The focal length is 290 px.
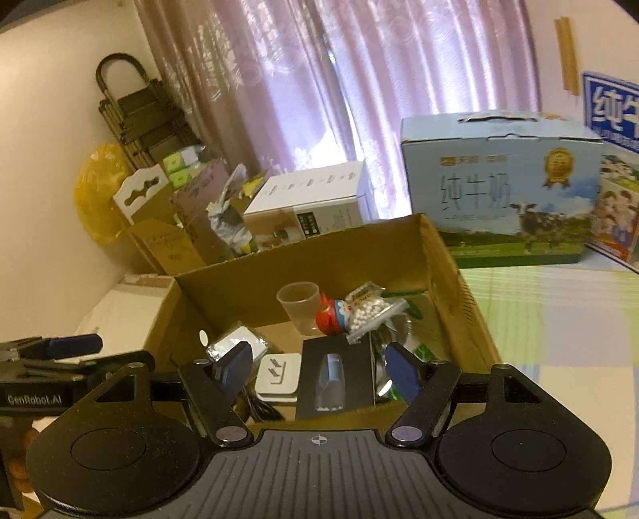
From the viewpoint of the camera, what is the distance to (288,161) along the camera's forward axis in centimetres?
145.9

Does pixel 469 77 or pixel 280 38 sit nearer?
pixel 469 77

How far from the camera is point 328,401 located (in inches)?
10.57

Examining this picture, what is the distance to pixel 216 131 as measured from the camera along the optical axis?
1495 mm

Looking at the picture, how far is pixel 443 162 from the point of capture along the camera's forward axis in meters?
0.302

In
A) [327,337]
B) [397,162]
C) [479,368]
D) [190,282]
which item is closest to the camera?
[479,368]

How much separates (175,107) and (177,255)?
108.2 cm

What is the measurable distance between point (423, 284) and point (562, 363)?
21.2 centimetres

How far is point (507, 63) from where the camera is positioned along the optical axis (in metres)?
0.719

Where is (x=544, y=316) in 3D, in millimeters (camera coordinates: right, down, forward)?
(282, 50, 295)

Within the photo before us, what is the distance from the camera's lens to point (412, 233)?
32.7cm

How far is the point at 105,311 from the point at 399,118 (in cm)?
162.4

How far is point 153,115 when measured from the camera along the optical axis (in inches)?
53.17

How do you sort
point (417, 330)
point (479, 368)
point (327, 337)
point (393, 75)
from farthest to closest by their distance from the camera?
point (393, 75) > point (327, 337) > point (417, 330) > point (479, 368)

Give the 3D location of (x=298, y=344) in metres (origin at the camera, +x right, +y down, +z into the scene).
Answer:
(-0.027, 0.090, 0.388)

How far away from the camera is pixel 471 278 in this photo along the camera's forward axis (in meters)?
0.382

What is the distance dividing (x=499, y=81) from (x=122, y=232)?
1744 mm

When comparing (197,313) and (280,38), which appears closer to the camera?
(197,313)

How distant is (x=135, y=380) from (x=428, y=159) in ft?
1.099

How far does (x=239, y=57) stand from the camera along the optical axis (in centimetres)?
111.6

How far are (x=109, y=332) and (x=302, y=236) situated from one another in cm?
110.9

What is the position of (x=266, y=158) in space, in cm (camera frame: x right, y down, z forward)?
(-28.3, -62.9, 149.2)

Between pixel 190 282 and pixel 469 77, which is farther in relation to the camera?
pixel 469 77
